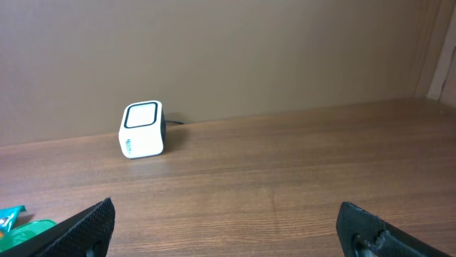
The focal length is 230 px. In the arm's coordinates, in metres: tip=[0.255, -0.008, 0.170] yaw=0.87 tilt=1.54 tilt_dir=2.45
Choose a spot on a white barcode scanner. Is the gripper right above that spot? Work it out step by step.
White barcode scanner: at (143, 126)
Spot straight below the gripper: below the image
Offset right in the image ≈ -0.194 m
Offset up in the image ≈ 0.374 m
Image right, in the arm's axes = (cos(yaw), sin(yaw)) = (cos(0.87), sin(0.87)) = (0.645, 0.764)
Image up, in the arm's axes = (-sin(yaw), cos(yaw)) = (-0.764, 0.645)
Move = offset right × image right + offset up × image up = -0.194 × (0.645, 0.764) + 0.374 × (-0.764, 0.645) = (-0.411, 0.093) m
New position = tip + move = (0.255, -0.008) + (-0.411, 0.093) = (-0.156, 0.085) m
Length of the move = √((-0.411)² + 0.093²) = 0.421 m
Lined up (within 0.02 m)? 0.421 ≥ 0.02, so no
